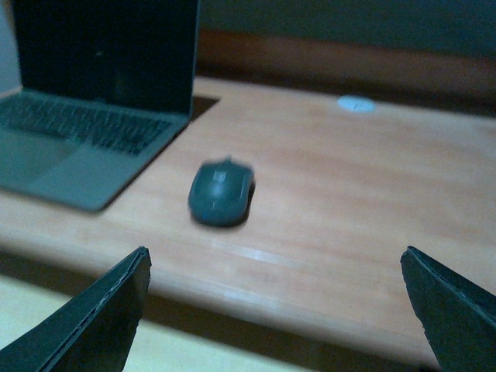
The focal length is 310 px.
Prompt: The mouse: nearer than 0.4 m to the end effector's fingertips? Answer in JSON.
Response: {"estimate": true}

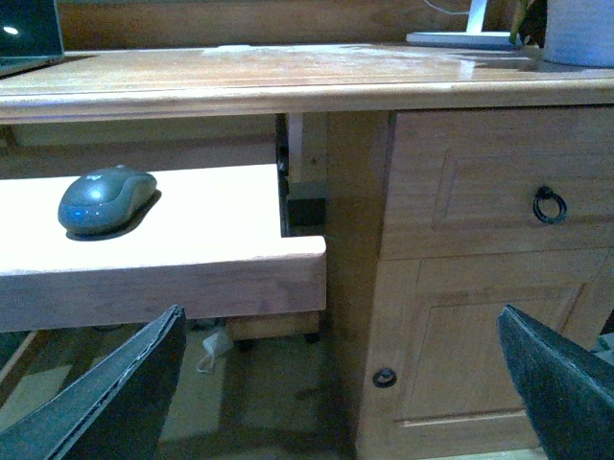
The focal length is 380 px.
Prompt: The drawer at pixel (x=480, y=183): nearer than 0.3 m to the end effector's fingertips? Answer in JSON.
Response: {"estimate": false}

